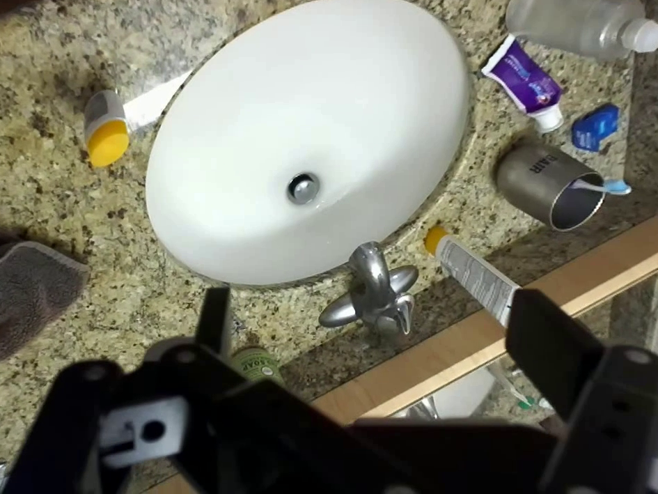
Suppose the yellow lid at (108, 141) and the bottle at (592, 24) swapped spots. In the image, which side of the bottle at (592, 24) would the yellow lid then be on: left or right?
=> Right
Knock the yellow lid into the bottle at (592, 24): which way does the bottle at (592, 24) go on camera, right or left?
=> Right
